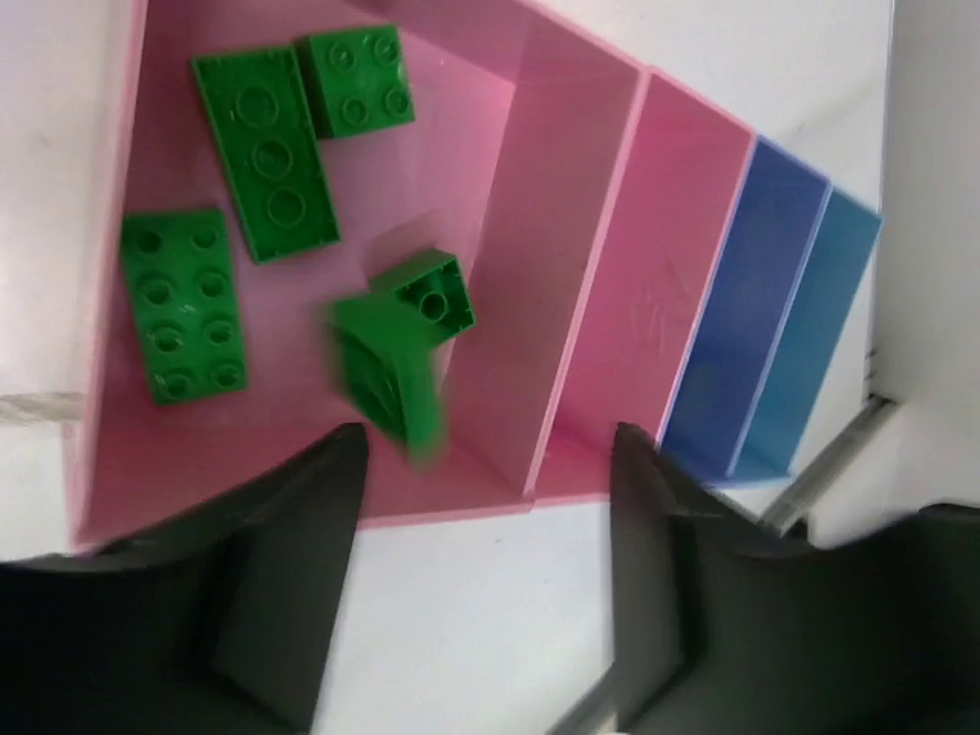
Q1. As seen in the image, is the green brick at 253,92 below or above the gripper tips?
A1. Above

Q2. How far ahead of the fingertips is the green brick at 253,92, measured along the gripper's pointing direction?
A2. 104 mm

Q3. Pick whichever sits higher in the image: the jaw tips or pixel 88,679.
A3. The jaw tips

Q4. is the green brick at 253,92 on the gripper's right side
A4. Nope

